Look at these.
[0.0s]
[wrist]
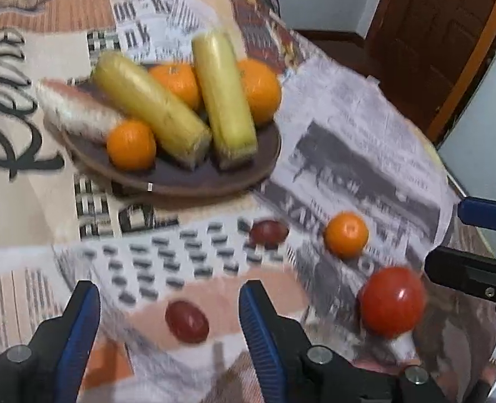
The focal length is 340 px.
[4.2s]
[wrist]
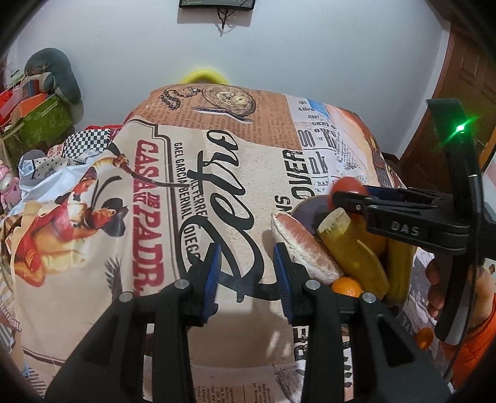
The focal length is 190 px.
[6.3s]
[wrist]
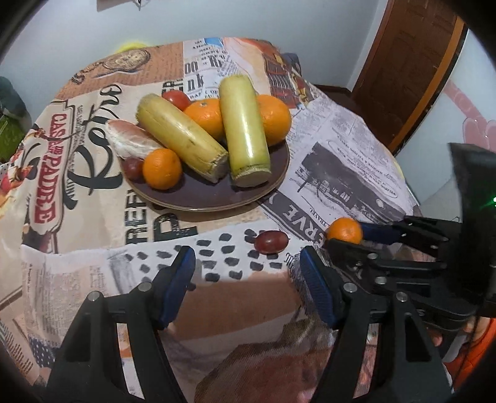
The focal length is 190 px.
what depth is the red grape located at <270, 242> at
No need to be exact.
roughly 15 cm
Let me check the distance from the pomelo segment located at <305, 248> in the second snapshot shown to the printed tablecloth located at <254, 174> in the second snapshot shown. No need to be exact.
roughly 16 cm
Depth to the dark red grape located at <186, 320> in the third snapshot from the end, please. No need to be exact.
roughly 18 cm
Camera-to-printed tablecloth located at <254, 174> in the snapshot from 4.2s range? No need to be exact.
roughly 28 cm
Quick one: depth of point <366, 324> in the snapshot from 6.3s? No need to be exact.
roughly 5 cm
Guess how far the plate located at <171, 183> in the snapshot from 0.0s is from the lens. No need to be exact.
roughly 24 cm
